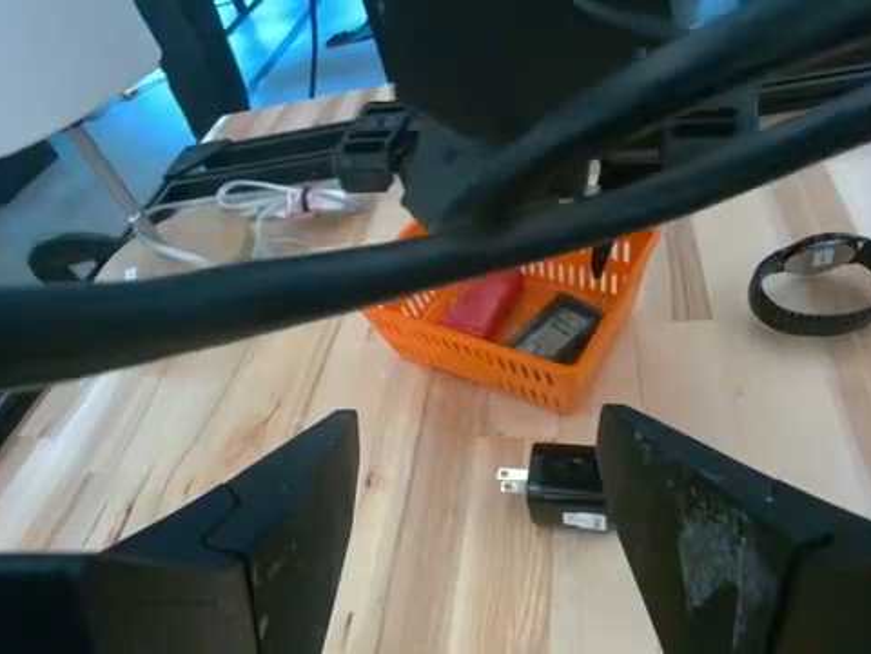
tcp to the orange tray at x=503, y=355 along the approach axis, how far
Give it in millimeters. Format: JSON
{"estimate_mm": 177}
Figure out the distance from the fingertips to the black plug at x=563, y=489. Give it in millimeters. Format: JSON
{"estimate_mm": 167}
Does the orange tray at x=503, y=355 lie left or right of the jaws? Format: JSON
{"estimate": "right"}
